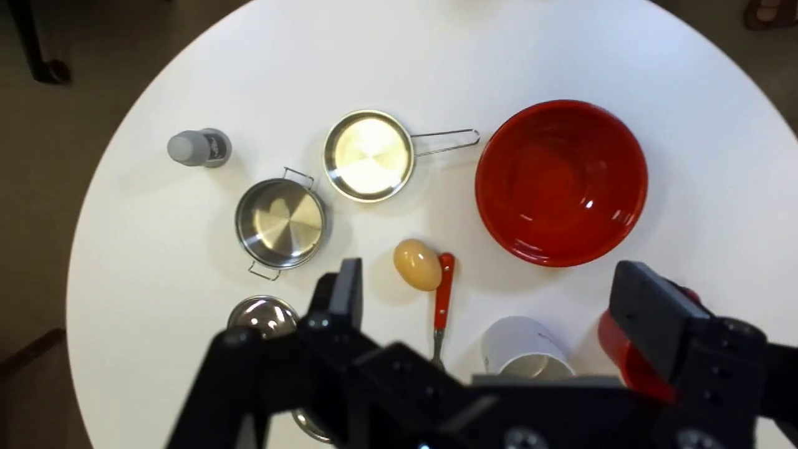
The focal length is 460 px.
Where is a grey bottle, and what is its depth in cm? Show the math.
Pixel: (201, 147)
Endpoints: (167, 147), (231, 147)
Apparent size = 231 - 167 = 64 px
Real size ≈ 6.8 cm
Depth = focal length × real size / apparent size = 460 × 6.8 / 64 = 48.9 cm
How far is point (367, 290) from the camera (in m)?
0.534
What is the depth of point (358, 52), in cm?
50.3
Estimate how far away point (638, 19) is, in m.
0.469
